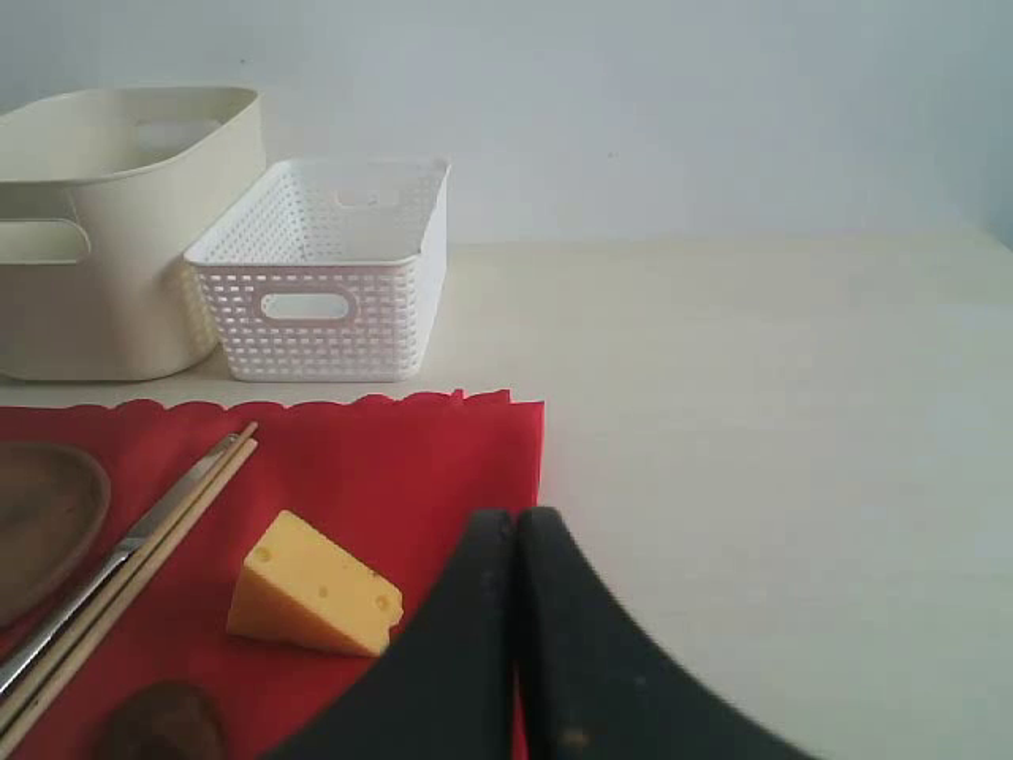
**The cheese: how long? Give it in m.**
0.073

